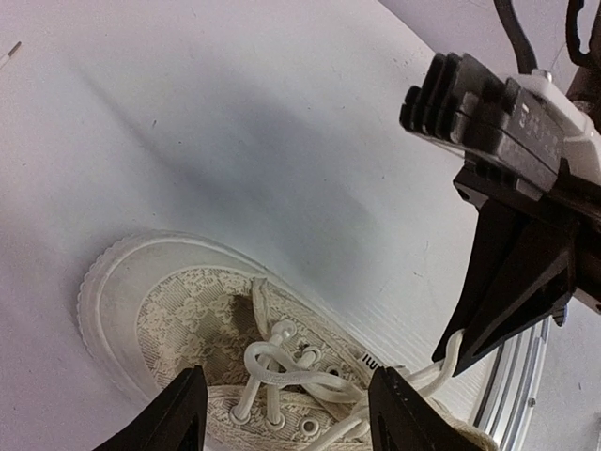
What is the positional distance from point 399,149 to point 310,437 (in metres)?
0.27

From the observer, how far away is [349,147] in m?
0.28

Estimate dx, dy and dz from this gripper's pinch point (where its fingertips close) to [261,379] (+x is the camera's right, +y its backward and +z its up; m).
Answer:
(-0.013, -0.027, -0.014)

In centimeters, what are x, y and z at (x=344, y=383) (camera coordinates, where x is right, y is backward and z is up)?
(2.3, -13.1, -7.5)

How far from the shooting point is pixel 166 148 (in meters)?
0.20

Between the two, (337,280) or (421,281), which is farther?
(421,281)

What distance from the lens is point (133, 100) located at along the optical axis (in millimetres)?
202

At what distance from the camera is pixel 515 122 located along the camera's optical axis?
62 millimetres

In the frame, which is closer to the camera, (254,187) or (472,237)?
(254,187)

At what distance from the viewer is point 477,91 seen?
0.218 feet

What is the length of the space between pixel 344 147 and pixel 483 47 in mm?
405

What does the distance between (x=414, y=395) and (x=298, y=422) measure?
0.07 m

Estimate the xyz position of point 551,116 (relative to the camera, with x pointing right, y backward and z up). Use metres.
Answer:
(0.073, -0.066, 0.029)

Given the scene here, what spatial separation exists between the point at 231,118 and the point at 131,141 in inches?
3.05

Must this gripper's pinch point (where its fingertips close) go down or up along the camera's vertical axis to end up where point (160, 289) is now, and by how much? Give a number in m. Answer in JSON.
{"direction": "up", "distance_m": 0.023}

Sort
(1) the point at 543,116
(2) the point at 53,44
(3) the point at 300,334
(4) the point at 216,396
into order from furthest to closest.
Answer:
(2) the point at 53,44 > (3) the point at 300,334 > (4) the point at 216,396 > (1) the point at 543,116

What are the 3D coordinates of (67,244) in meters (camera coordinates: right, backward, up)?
(-0.129, -0.152, -0.014)

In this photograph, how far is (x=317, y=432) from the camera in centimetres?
11.9

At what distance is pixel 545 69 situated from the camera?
39.1 centimetres

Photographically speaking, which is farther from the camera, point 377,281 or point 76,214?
point 377,281

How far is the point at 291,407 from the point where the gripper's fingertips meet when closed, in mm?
41

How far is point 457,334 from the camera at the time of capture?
0.12m

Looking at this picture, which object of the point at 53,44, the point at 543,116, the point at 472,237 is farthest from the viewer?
the point at 472,237

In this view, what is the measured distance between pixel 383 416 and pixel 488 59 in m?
0.59

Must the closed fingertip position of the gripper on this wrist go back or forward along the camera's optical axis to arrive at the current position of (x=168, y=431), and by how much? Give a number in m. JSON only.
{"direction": "back", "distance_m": 0.032}

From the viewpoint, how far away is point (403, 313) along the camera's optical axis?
0.24 meters

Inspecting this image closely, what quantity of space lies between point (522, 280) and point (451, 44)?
20.71 inches
